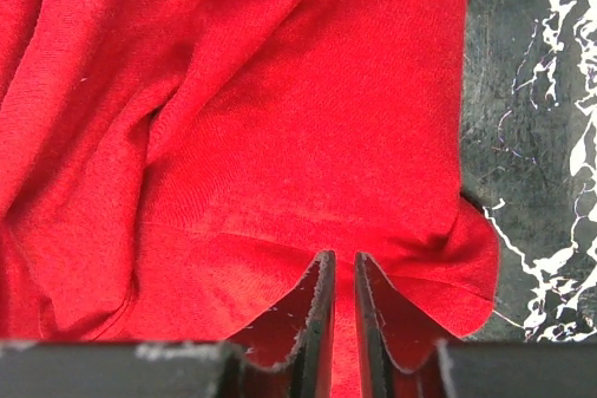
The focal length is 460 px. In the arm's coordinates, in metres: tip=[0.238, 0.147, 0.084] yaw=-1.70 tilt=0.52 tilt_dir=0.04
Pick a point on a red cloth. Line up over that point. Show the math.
Red cloth: at (139, 110)
Where the gripper would land: (357, 198)
Offset right in the image ≈ -0.085 m
Offset up in the image ≈ 0.041 m
Image right, in the arm's axes = (cos(yaw), sin(yaw)) = (cos(-1.70), sin(-1.70)) = (-0.129, -0.992)
Image up, in the arm's axes = (-sin(yaw), cos(yaw)) = (0.992, -0.129)
Move = offset right * image right + offset up * image up = -0.085 * (-0.129, -0.992) + 0.041 * (0.992, -0.129) = (0.052, 0.079) m
Target = tip + move = (0.238, 0.147) + (0.052, 0.079) = (0.290, 0.226) m
Distance to move = sqrt(0.052^2 + 0.079^2) = 0.095 m
Lined up to begin with (within 0.02 m)? 0.095 >= 0.02, so no
